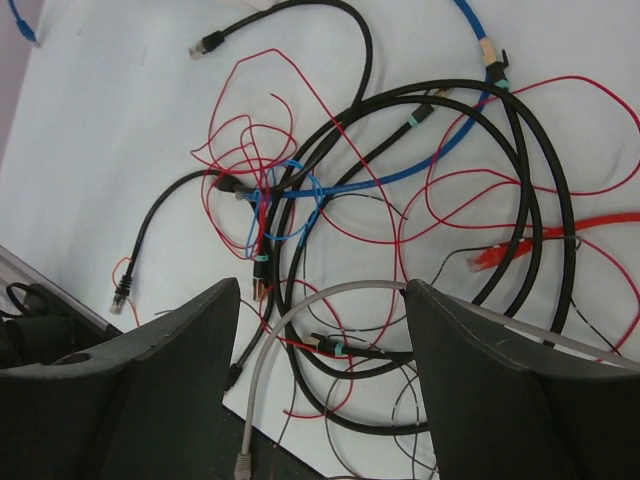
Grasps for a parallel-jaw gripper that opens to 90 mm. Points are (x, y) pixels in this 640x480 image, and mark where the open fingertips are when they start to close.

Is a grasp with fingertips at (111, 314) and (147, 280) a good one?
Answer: Yes

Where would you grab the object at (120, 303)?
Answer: [[113, 291], [141, 319]]

